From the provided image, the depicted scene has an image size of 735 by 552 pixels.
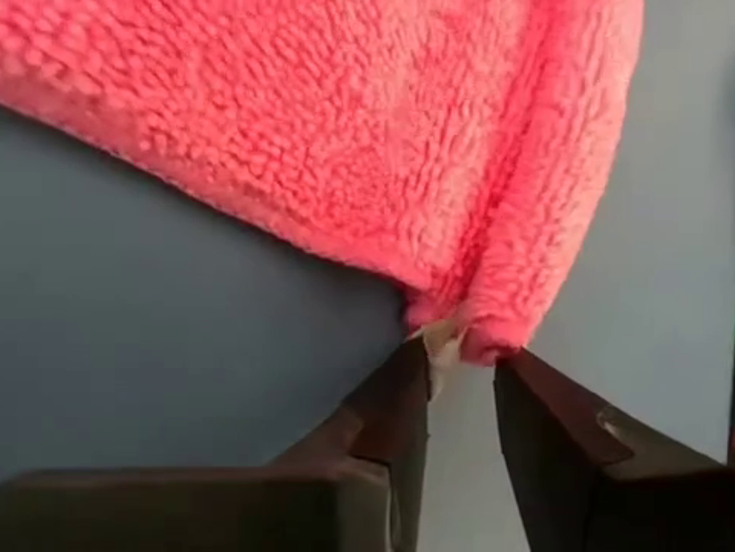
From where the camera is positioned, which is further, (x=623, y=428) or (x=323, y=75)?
(x=323, y=75)

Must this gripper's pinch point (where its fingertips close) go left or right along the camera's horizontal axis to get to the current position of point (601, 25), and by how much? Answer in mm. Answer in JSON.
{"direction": "right", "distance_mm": 32}

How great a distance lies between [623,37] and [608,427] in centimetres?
9.0

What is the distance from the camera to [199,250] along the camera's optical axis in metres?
0.092

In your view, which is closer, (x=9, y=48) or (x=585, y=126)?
(x=9, y=48)

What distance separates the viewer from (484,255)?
0.108 m

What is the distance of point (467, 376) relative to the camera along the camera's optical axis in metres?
0.125

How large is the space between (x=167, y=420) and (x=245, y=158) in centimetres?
5.0

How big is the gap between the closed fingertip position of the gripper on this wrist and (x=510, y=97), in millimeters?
62

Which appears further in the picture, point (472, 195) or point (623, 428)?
point (472, 195)

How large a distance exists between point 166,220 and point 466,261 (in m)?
0.061

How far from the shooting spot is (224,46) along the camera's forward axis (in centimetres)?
8.6

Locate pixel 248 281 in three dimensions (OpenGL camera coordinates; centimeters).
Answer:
(-2.2, -0.1, -9.7)

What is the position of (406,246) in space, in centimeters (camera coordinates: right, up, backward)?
(0.9, 0.6, -10.5)

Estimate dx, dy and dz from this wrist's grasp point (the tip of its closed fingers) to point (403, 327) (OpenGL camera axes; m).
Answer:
(-0.012, 0.008, -0.008)

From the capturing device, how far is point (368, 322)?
112 millimetres

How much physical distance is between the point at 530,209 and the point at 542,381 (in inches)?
1.63

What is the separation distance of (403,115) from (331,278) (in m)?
0.037

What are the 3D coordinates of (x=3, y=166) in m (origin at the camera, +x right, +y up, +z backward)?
(-0.053, 0.016, -0.077)

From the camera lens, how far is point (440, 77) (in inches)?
4.11

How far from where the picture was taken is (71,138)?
0.080 meters

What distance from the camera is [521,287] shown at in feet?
0.342

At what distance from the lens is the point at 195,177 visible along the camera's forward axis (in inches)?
3.46
